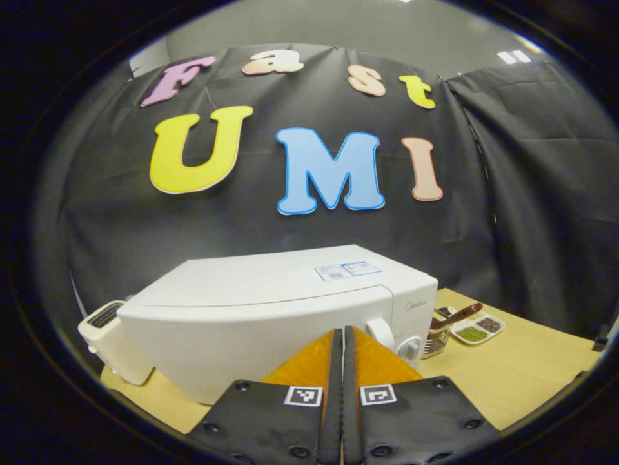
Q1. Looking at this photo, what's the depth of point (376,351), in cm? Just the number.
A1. 10.2

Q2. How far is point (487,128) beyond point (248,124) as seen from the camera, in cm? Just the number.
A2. 9.9

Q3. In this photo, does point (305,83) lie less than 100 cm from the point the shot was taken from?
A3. Yes.

